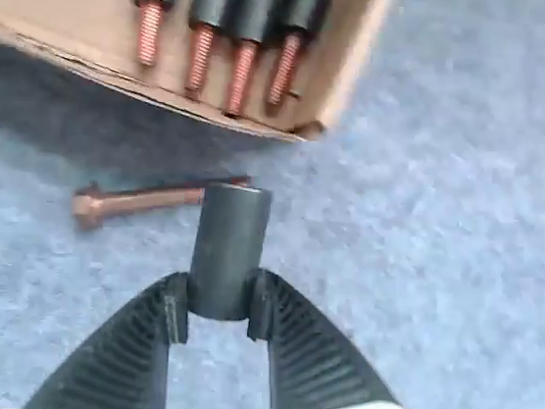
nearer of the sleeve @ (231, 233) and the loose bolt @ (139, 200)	sleeve
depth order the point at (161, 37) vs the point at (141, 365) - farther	point at (161, 37)
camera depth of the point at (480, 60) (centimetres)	20.3
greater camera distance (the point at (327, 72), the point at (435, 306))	point at (435, 306)
